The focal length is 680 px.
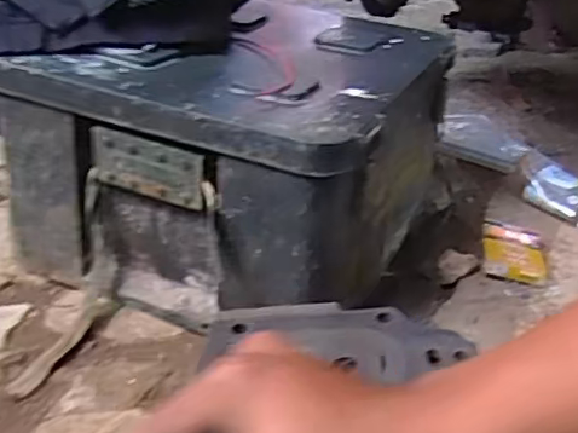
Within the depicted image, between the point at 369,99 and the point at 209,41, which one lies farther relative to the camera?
the point at 209,41

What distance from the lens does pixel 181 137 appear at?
1.907 feet

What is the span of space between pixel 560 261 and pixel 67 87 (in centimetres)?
58.1

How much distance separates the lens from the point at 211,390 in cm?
30.7

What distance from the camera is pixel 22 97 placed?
0.633 m

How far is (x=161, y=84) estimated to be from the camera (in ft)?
2.023

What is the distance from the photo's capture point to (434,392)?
30.8 centimetres

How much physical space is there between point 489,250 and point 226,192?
0.338 metres

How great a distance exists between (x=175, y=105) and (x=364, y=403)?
1.119 feet

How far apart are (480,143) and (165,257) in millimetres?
590

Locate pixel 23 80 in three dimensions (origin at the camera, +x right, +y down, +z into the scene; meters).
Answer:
(-0.228, -0.122, 0.621)

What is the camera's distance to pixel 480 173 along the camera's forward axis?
992mm

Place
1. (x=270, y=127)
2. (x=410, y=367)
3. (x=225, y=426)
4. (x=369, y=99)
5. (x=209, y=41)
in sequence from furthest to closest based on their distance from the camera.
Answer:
(x=209, y=41) > (x=369, y=99) > (x=270, y=127) > (x=410, y=367) > (x=225, y=426)

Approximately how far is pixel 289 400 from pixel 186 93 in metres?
0.355

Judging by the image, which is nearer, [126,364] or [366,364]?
[366,364]

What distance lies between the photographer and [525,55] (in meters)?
1.669

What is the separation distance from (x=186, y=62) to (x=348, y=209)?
230 millimetres

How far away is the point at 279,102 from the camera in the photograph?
1.951 feet

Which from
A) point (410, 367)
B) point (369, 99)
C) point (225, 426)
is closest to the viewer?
point (225, 426)

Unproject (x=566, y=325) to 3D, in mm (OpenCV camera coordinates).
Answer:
(129, 50, 310)

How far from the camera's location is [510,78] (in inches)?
58.35

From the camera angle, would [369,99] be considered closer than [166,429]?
No

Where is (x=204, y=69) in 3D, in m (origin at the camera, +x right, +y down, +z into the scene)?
(-0.079, -0.143, 0.661)
